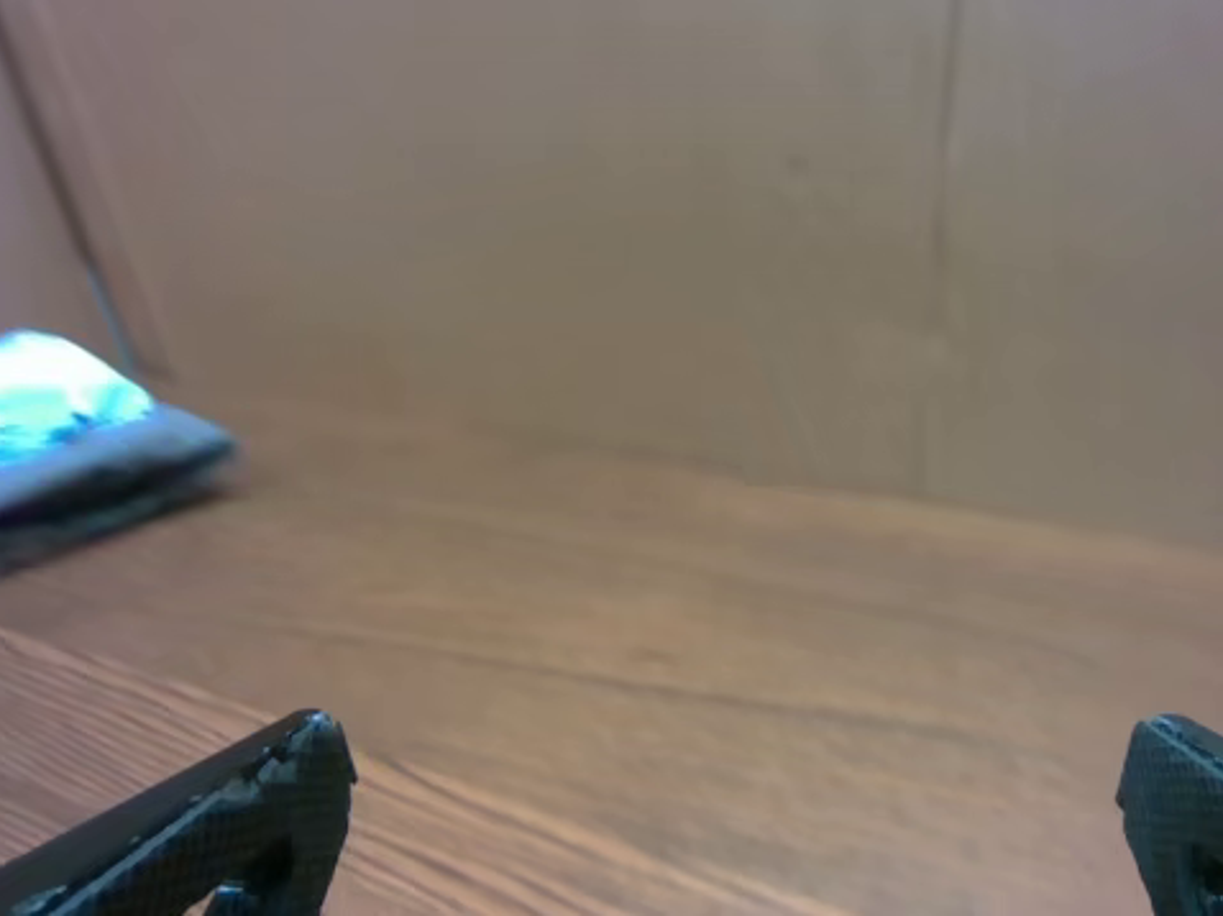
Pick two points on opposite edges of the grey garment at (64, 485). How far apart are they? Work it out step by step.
True size ≈ 6.4 cm
Opposite edges: (52, 451), (85, 542)
Apparent size = √((85 - 52)² + (542 - 451)²) = 97 px
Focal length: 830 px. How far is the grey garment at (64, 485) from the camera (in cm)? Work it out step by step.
Distance = focal length × true size / apparent size = 830 × 6.4 / 97 = 54.8 cm
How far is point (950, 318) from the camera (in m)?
0.579
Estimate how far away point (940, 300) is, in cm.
57.6
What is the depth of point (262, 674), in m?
0.434
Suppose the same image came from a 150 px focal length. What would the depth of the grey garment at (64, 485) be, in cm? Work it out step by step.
Distance = focal length × true size / apparent size = 150 × 6.4 / 97 = 9.9 cm
